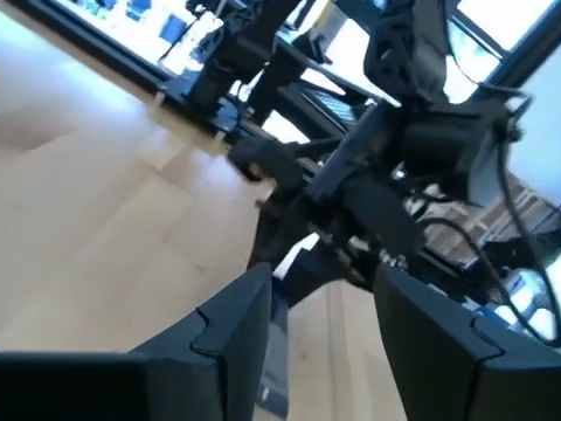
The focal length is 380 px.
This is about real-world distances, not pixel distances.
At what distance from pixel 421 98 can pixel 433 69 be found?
3.5 cm

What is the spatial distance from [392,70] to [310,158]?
33.0cm

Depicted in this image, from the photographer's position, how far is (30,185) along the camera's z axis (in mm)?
313

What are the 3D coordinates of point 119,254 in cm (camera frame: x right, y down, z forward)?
(-13.2, 3.6, 31.1)

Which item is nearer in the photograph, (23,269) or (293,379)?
(23,269)

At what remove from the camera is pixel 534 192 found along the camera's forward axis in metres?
3.173

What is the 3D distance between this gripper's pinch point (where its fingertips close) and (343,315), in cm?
34.3

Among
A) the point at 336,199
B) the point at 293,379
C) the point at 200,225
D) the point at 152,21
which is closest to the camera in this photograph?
the point at 336,199

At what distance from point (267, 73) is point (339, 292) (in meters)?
0.599

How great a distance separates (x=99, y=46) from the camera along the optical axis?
57.9 cm

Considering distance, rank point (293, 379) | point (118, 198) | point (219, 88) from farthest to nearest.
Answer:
point (219, 88)
point (118, 198)
point (293, 379)

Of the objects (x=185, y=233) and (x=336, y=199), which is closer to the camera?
(x=336, y=199)

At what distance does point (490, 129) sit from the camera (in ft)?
0.896

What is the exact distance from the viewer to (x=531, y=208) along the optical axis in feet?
10.544

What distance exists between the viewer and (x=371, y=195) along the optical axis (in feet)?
0.934

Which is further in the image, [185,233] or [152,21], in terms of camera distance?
[152,21]

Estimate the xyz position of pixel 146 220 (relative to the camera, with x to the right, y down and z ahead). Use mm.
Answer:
(-127, 10, 362)

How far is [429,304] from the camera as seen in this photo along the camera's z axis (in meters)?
0.078

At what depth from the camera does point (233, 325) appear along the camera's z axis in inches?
2.67

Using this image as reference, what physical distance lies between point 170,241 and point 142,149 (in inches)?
6.05

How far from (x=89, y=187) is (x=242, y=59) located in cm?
31.3

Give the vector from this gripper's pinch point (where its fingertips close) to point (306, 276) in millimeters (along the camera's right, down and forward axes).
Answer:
(10, 36, 212)

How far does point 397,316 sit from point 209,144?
0.526 m

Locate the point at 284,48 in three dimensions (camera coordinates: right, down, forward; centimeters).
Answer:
(0.9, -36.7, 85.8)

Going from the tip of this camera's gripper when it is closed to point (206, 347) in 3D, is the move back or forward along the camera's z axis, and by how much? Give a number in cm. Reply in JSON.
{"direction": "back", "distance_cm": 4.9}

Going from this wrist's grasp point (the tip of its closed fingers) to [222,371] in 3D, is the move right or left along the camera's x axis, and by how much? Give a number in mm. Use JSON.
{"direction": "left", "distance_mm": 21}

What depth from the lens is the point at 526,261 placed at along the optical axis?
0.649m
